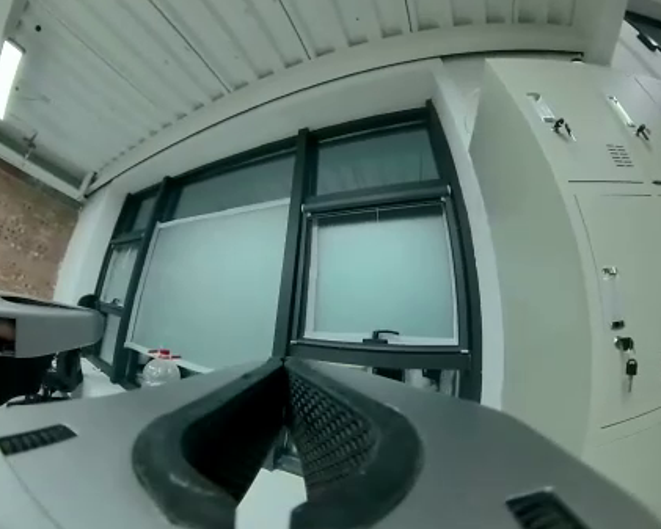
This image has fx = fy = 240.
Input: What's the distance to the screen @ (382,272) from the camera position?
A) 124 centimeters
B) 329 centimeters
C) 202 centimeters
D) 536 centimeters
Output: A
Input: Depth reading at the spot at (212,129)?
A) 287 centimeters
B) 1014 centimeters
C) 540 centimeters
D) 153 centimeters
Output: D
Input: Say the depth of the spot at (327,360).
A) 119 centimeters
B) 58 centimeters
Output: A
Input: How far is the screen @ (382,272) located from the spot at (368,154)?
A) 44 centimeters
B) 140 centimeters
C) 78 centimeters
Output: C
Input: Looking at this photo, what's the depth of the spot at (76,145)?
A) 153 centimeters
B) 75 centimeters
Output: A
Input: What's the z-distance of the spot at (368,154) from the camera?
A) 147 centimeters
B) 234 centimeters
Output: A
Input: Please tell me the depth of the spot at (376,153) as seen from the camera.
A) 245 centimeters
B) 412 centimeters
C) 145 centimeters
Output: C
